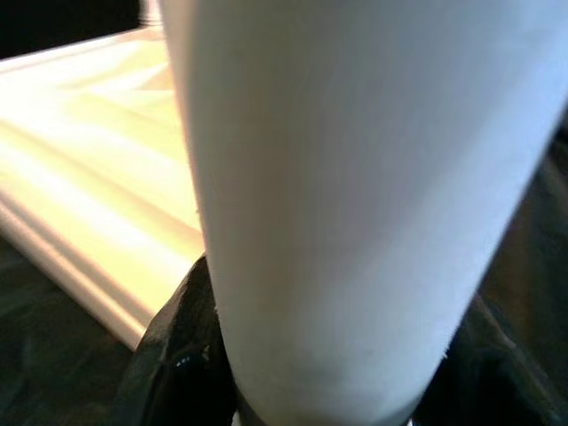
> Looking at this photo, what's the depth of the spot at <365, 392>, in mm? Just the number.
55
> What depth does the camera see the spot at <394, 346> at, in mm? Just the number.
53
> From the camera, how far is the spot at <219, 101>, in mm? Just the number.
49
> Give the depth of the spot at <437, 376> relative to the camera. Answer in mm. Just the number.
60
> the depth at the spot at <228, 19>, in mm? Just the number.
43
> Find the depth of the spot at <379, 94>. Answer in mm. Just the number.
42
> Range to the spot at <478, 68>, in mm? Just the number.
42
